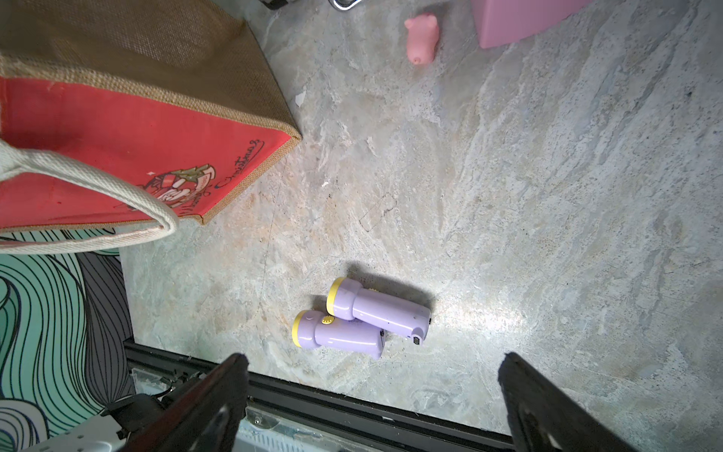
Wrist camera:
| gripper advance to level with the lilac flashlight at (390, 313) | 6.0 inches |
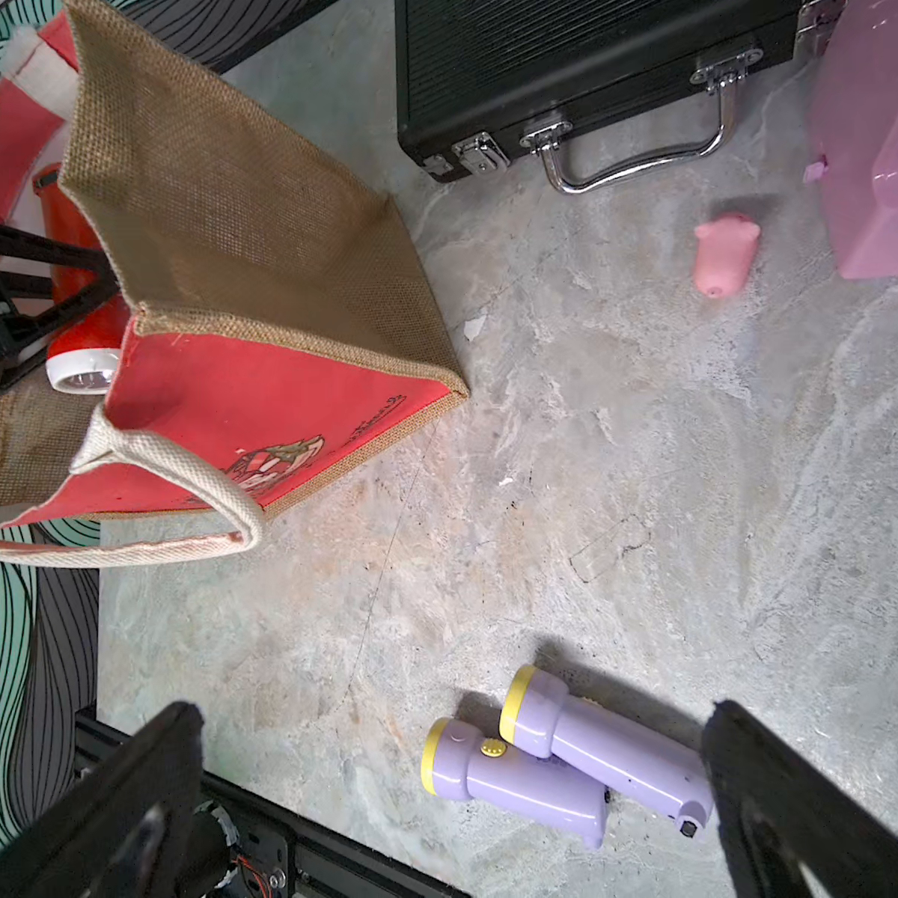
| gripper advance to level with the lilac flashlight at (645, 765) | 4.8 inches |
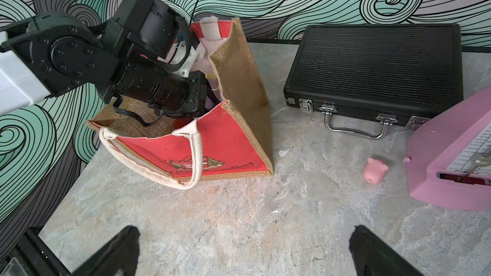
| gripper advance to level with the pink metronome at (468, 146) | 6.0 inches |
